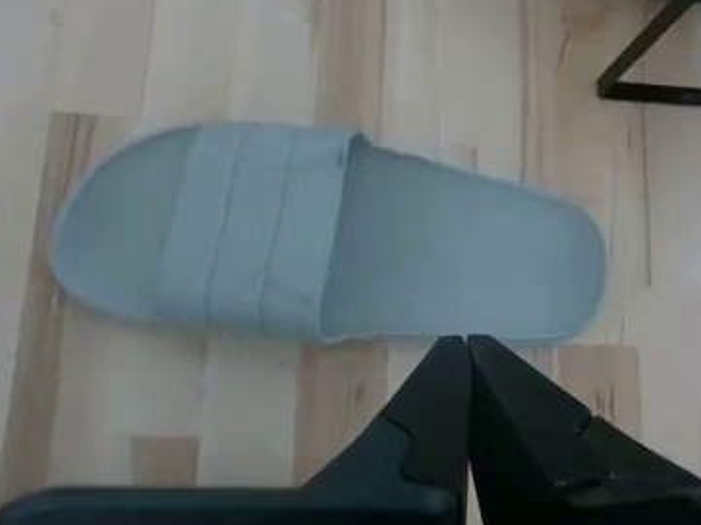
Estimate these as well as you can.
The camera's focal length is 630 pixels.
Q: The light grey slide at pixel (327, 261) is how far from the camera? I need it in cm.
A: 25.3cm
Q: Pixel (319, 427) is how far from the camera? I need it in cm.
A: 30.5cm
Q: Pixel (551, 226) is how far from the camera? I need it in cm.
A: 30.3cm
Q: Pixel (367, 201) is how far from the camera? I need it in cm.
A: 29.7cm
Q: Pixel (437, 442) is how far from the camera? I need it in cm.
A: 6.7cm
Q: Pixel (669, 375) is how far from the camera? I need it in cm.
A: 31.4cm
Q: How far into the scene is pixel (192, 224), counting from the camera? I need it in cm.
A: 26.7cm
